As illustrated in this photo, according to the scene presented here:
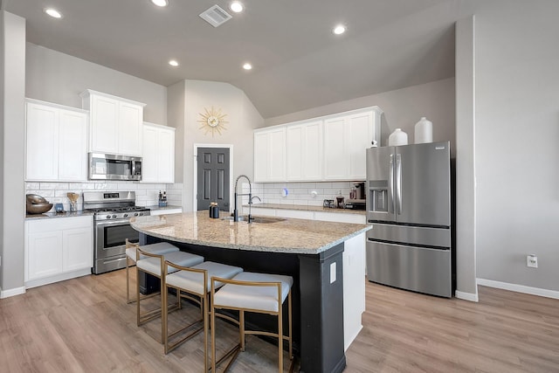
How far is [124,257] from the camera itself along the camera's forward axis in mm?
4051

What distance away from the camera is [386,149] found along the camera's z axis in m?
3.39

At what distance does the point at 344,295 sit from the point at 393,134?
8.06 feet

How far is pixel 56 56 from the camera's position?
4.00 meters

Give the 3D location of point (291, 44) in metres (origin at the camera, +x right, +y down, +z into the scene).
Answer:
(0.17, -2.06, 3.80)

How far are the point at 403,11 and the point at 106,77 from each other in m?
4.70

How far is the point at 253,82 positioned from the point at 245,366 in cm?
453

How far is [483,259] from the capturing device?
3.42 meters

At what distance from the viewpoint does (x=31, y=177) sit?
3.42m

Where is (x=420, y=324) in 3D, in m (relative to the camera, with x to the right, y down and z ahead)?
(1.32, 1.29, 2.45)

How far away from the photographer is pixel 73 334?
89.4 inches

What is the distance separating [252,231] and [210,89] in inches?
157

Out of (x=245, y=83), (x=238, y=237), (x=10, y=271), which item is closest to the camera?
(x=238, y=237)

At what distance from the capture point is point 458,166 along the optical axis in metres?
3.06

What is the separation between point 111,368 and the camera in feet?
6.04

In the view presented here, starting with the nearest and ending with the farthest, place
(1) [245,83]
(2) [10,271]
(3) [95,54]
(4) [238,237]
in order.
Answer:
(4) [238,237], (2) [10,271], (3) [95,54], (1) [245,83]

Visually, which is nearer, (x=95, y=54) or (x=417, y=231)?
(x=417, y=231)

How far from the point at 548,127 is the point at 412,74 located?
5.60 feet

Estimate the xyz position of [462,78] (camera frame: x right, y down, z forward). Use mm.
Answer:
(2135, -1264, 3047)

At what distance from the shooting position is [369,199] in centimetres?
356

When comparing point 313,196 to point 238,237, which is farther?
point 313,196

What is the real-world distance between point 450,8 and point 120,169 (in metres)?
5.05

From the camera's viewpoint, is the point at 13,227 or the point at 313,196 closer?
the point at 13,227
